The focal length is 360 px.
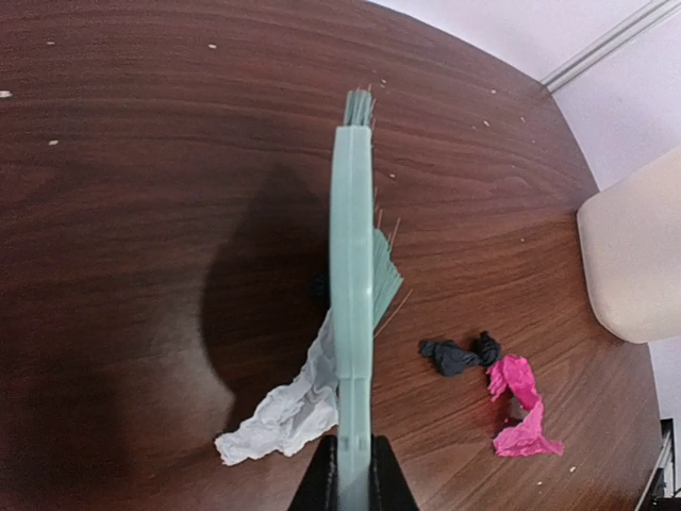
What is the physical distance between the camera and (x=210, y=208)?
167mm

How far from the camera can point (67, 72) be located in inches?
5.61

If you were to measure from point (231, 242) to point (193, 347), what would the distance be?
0.054 meters

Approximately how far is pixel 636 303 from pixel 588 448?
160 millimetres

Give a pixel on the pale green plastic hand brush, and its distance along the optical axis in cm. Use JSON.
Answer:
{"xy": [351, 266], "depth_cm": 8.1}

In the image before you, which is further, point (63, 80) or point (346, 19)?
point (346, 19)

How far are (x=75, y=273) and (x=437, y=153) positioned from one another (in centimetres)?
26.2

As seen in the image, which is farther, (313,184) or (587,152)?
(587,152)

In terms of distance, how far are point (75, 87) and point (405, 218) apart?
0.730 feet

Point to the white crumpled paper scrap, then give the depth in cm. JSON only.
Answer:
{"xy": [279, 416], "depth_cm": 13.8}

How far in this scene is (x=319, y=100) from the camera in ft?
0.753

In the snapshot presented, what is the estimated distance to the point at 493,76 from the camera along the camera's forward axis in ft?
1.361

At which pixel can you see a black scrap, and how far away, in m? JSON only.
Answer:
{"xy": [458, 355], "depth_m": 0.202}

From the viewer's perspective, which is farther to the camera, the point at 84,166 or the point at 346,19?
the point at 346,19

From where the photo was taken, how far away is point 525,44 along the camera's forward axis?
18.40 inches

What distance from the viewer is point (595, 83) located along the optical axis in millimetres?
513

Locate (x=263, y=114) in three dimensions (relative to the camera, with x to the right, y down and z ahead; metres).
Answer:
(-0.053, -0.093, 0.202)

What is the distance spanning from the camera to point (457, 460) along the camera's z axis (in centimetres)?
19.2

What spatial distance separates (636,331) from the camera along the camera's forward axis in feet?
1.081

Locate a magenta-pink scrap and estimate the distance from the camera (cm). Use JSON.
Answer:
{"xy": [522, 434], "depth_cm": 21.5}

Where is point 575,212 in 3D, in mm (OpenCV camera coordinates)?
(296, -71, 404)
